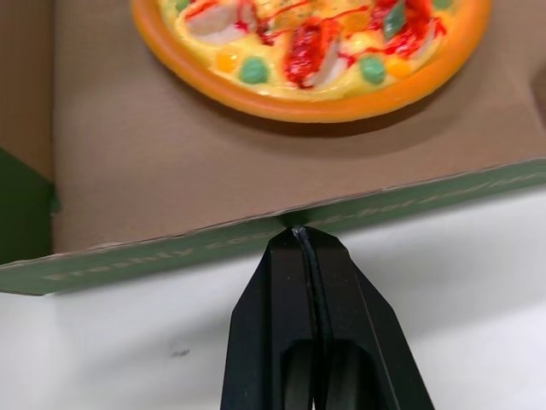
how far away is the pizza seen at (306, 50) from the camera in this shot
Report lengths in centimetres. 13.8 cm
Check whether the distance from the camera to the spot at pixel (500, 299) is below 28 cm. yes
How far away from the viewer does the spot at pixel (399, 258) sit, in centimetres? 13.3 cm
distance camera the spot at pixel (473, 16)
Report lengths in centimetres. 14.5 cm
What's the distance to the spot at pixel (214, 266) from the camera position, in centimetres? 13.0 cm
